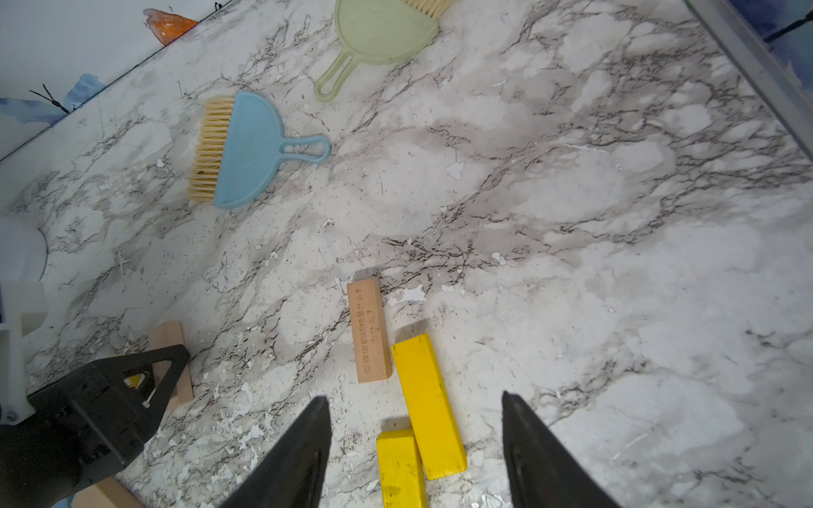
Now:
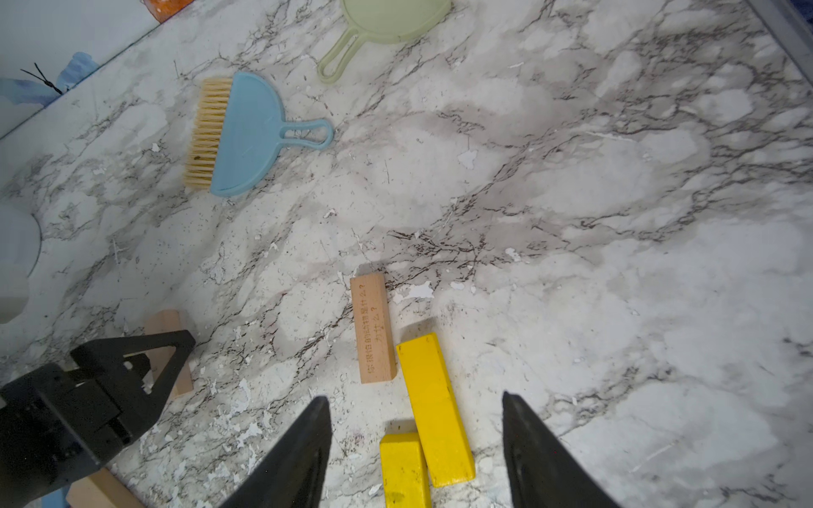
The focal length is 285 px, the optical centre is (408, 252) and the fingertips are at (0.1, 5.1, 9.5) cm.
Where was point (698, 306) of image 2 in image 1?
[669, 303]
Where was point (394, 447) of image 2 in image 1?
[390, 442]
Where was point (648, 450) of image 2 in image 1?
[627, 438]
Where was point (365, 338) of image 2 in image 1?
[362, 340]
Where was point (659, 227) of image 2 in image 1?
[632, 230]
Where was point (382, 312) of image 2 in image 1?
[377, 315]
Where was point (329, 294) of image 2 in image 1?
[327, 299]
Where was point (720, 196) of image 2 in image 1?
[685, 201]
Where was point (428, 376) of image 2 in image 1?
[421, 374]
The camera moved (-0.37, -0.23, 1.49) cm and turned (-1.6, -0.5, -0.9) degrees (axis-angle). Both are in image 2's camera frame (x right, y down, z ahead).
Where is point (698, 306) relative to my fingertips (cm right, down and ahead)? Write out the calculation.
Match in image 1: (669, 303)
Lens distortion: small
Without the rotation = (669, 303) rotated by (1.6, 0.5, 0.9) degrees = (672, 299)
Shift in x = 672 - 698 = -26 px
Pixels from centre = 672 - 408 = 264 px
Depth = (focal length * move right - pixels from centre * move ahead) / shift = (285 * (-0.37) - 264 * 1.49) / (-26) = (-105.45 - 393.36) / (-26) = -498.81 / (-26) = 19.2 cm
Right of the camera: about 19.6 cm
Down from the camera: about 3.5 cm
Offset = (right, down, depth) - fingertips = (19.6, 3.5, 19.2) - (0.1, 5.1, 9.5) = (19.5, -1.6, 9.7) cm
Between the fingers? no
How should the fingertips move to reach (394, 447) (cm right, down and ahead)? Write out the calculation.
Match in image 1: (390, 442)
Lens distortion: small
Without the rotation = (390, 442) rotated by (1.6, 0.5, 0.9) degrees = (390, 430)
Shift in y = 430 - 447 = -17 px
Pixels from centre = 430 - 252 = 178 px
Depth = (focal length * move down - pixels from centre * move ahead) / shift = (285 * (-0.23) - 178 * 1.49) / (-17) = (-65.55 - 265.22) / (-17) = -330.77 / (-17) = 19.5 cm
Right of the camera: about -0.9 cm
Down from the camera: about 12.5 cm
Offset = (right, down, depth) - fingertips = (-0.9, 12.5, 19.5) - (0.1, 5.1, 9.5) = (-1.0, 7.4, 10.0) cm
Between the fingers? no
